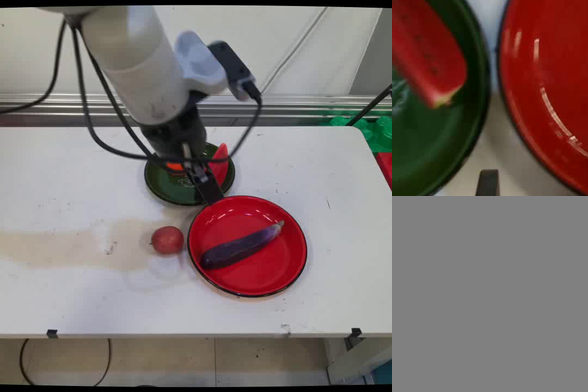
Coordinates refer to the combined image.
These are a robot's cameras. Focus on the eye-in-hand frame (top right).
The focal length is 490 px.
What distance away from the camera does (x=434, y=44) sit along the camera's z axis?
37.4cm

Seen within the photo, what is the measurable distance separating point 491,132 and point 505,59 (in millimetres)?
67

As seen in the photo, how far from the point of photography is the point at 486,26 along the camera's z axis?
0.423 metres

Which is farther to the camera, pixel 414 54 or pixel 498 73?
pixel 498 73

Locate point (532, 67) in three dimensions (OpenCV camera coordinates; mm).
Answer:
(35, -25, 404)

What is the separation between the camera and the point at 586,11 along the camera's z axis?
1.321 feet

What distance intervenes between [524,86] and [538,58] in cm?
2.9

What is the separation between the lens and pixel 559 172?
36.7 cm

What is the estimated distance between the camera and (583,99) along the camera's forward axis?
0.399m

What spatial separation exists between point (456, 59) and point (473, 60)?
20 mm

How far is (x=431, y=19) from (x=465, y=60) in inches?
1.70

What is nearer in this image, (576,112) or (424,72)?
(424,72)

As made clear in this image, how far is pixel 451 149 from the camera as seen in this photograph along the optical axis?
1.330ft

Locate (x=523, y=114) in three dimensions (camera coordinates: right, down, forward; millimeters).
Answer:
(26, 13, 385)

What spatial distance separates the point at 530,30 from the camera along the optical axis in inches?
15.84

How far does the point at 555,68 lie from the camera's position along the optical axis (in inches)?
15.95

